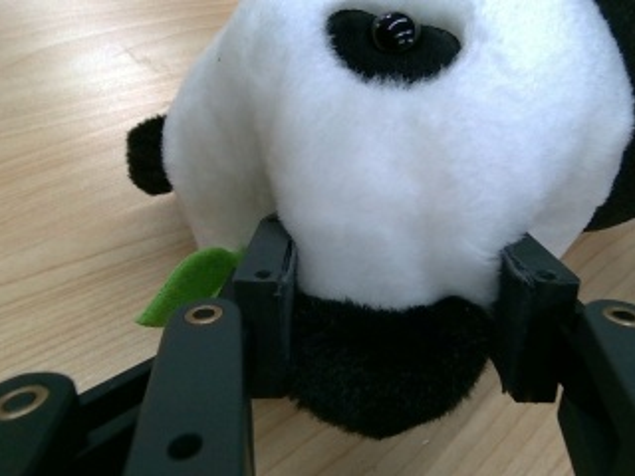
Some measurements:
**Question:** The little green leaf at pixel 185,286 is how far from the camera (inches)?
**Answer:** Roughly 4.6 in.

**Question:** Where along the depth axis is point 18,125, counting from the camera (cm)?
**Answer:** Roughly 19.3 cm.

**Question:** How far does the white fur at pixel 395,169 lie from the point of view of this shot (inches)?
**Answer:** Roughly 3.0 in.

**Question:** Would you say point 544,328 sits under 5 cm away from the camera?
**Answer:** No.

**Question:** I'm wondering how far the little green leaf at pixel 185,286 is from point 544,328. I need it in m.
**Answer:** Roughly 0.086 m.

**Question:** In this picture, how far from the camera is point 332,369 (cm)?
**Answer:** Roughly 7.9 cm.

